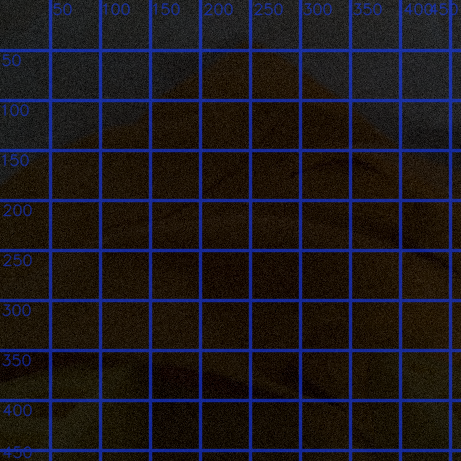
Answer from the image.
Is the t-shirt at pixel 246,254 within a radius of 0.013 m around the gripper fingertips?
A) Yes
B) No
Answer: B
